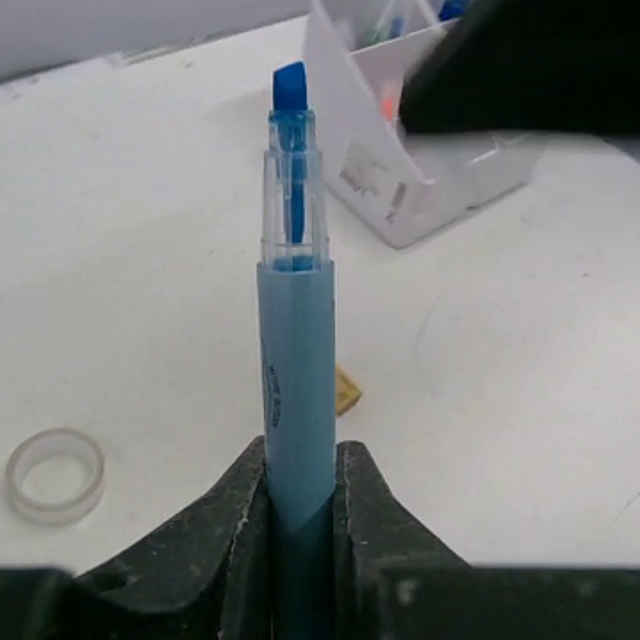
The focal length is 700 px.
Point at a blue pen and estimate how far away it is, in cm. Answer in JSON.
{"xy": [296, 268], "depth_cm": 9.7}
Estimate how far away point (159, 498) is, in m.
0.400
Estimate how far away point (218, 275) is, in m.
0.502
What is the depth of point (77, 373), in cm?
43.2
